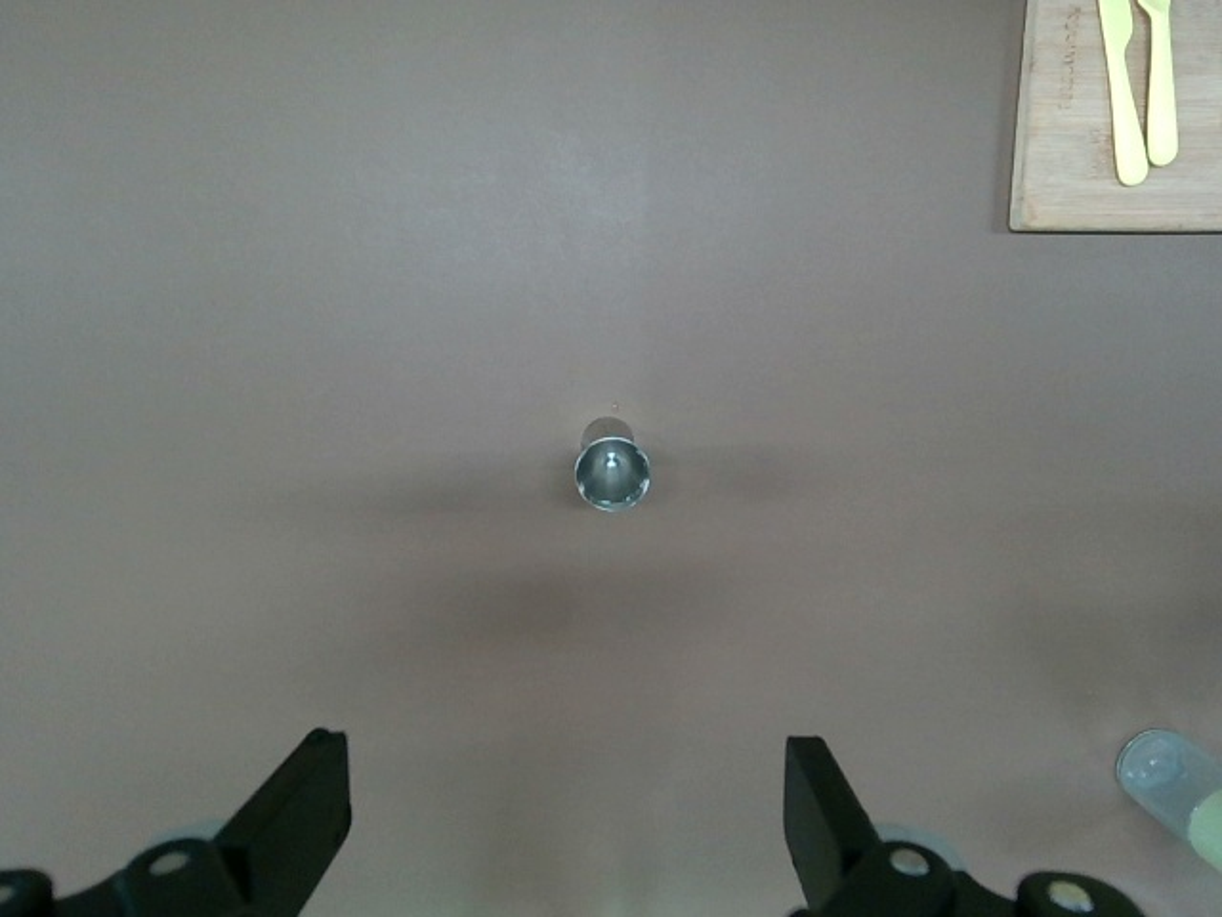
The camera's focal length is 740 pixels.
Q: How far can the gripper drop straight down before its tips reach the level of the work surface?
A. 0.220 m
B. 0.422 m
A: B. 0.422 m
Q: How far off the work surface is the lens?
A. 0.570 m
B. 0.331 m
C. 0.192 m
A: A. 0.570 m
